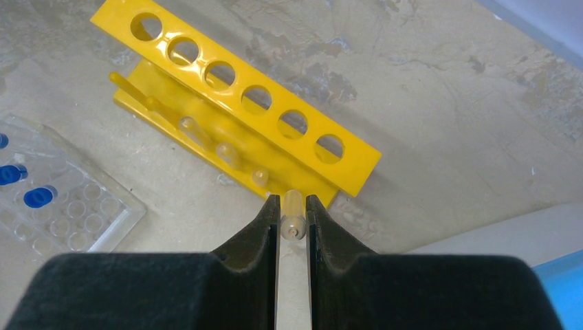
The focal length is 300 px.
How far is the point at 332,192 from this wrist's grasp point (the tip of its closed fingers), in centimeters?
14.4

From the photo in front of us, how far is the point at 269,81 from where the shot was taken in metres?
0.21

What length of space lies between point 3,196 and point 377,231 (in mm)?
355

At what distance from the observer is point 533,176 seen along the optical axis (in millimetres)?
329

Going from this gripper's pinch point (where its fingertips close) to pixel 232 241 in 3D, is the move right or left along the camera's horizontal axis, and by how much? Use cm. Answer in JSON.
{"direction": "left", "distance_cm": 1.8}

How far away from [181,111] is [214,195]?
0.09 m

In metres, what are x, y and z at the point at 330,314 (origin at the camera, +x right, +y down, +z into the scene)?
(0.007, 0.030, 0.062)

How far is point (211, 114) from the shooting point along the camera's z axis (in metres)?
0.28

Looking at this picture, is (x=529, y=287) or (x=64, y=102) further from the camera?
(x=64, y=102)

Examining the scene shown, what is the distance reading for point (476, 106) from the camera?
0.33m

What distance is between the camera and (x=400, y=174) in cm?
31.3

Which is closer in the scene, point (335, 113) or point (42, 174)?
point (42, 174)

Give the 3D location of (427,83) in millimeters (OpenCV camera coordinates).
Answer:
(146, -95, 328)

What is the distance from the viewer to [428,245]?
30.5 cm

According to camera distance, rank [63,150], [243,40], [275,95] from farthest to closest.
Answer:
[243,40], [63,150], [275,95]

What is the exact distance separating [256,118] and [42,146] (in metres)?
0.21

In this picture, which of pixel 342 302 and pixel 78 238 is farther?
pixel 78 238

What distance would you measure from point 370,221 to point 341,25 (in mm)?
214

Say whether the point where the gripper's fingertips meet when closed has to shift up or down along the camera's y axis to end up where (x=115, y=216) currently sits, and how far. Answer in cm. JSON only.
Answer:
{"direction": "down", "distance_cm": 2.8}

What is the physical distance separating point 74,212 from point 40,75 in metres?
0.14

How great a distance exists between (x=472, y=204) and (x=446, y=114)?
102 mm

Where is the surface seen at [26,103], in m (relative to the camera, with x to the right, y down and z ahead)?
(-0.261, -0.063, 0.282)

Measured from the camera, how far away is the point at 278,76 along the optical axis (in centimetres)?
31.1

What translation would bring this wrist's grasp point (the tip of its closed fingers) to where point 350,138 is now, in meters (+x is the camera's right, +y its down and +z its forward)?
(0.040, -0.038, 0.066)

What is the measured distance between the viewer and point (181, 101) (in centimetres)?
28.3

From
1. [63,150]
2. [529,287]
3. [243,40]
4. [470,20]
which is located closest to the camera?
[529,287]

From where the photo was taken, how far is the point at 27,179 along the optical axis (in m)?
0.21
